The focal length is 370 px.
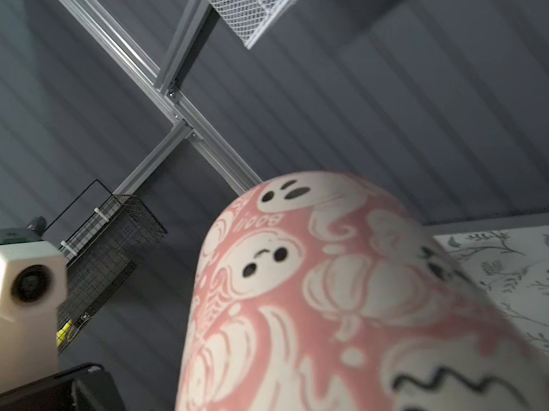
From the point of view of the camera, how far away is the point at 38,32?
680 millimetres

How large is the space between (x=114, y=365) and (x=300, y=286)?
74.1 cm

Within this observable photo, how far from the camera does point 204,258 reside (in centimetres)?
11.6

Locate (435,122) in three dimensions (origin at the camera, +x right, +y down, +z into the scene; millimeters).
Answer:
(184, -93, 513)

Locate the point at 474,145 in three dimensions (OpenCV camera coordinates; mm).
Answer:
(223, -65, 508)

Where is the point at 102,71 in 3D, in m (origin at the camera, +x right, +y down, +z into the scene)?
(-0.373, -0.274, 0.738)

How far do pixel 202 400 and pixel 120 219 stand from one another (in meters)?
0.68

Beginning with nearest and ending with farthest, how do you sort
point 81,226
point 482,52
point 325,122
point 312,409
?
point 312,409 → point 482,52 → point 325,122 → point 81,226

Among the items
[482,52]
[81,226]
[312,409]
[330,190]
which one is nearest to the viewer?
[312,409]

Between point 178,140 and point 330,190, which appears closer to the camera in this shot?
point 330,190

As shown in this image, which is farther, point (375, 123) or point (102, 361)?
point (102, 361)

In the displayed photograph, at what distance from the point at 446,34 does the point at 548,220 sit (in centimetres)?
22.0

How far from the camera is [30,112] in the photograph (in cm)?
65.3

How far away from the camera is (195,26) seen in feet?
1.88

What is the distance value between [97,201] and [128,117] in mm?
188

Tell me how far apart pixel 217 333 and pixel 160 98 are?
0.78 meters

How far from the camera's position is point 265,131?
0.72 metres

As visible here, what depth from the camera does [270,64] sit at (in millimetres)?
585

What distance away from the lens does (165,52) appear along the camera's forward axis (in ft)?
2.36

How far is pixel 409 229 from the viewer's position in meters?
0.10

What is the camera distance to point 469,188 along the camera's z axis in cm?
56.0

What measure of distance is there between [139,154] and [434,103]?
542 mm

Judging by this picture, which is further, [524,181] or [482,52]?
[524,181]
